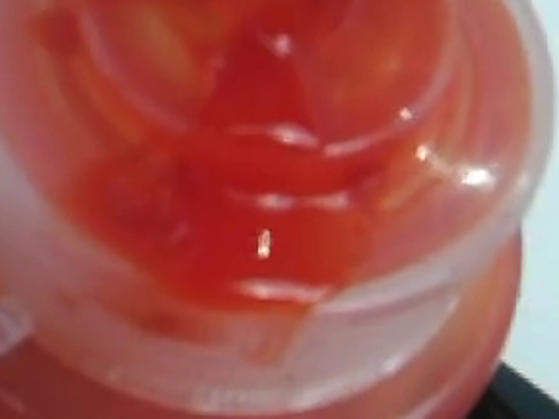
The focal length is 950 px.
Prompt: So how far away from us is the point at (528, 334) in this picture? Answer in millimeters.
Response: Roughly 315 millimeters.

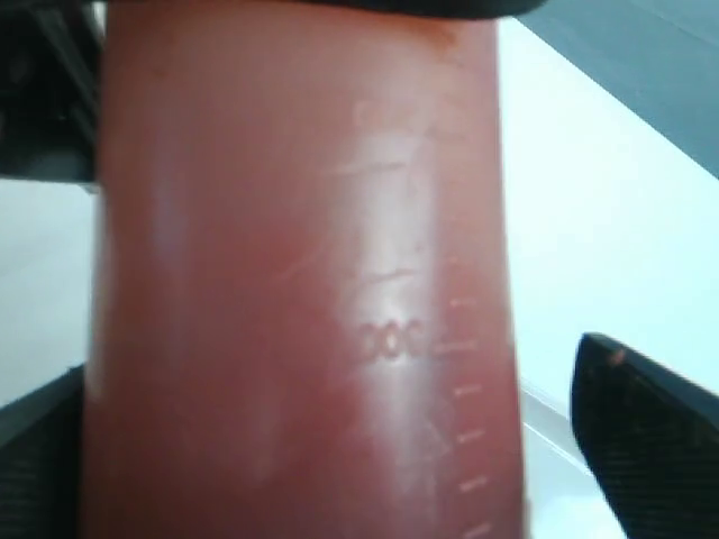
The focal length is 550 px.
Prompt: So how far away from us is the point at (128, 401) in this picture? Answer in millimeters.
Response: Roughly 66 millimeters.

